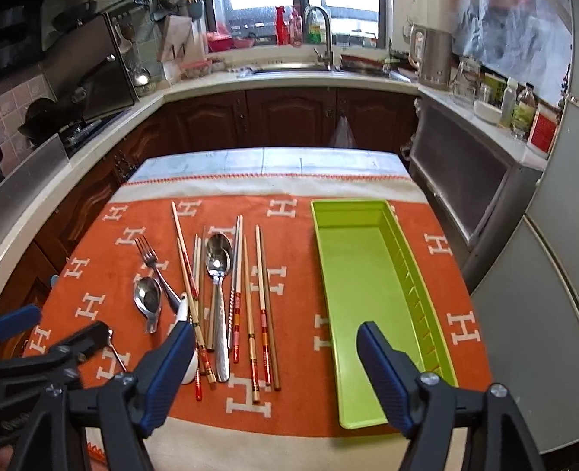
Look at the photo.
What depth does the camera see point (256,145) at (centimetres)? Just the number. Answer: 109.9
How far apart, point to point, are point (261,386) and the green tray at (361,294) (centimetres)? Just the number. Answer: 16.5
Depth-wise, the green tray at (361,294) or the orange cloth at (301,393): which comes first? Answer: orange cloth
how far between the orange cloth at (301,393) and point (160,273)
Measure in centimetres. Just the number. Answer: 25.1
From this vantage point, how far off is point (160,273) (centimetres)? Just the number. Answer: 34.6
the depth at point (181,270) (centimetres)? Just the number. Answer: 35.4
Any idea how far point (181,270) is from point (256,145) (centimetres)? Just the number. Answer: 86.5
